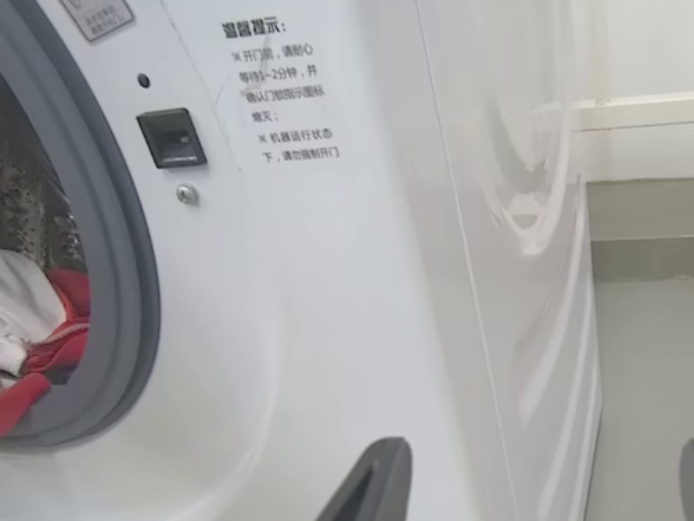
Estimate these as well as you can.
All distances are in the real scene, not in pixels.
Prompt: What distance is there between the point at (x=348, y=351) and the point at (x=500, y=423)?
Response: ~11.0 cm

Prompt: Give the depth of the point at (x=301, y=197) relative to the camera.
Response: ~27.2 cm

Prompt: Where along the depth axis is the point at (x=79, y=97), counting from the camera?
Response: ~31.9 cm

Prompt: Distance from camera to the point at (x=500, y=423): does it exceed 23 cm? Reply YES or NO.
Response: YES

